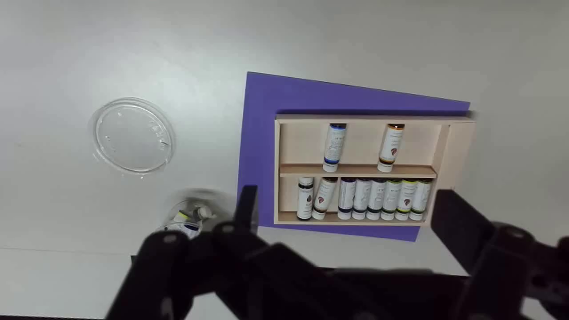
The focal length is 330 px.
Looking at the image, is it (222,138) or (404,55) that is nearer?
(404,55)

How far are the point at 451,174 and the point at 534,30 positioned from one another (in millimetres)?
222

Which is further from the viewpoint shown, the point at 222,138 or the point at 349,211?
the point at 349,211

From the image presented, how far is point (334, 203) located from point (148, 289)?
1.538 feet

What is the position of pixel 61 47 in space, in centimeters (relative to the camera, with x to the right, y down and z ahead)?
(-29.4, -15.0, 42.7)

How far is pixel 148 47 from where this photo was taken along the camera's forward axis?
43.2 centimetres

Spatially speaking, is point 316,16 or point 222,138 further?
point 222,138

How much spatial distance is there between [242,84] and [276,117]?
66 millimetres

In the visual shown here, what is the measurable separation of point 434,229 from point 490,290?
3.34 inches

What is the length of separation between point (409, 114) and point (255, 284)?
17.67 inches

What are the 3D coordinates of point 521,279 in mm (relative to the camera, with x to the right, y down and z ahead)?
(61, 31, 85)

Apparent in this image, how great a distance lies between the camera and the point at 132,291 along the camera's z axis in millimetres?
84

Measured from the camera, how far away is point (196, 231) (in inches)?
19.58

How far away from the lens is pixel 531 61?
0.46 m

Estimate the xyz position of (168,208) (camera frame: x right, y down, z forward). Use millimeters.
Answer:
(-197, 78, 546)

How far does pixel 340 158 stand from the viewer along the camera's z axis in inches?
20.07

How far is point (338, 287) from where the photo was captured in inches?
3.07

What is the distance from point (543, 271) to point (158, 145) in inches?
18.82

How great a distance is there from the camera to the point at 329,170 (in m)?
0.50

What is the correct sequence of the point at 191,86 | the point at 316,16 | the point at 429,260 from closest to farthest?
1. the point at 316,16
2. the point at 191,86
3. the point at 429,260

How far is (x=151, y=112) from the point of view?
18.52 inches

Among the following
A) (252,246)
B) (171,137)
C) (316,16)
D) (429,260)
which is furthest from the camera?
(429,260)

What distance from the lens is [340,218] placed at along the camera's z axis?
53.9cm
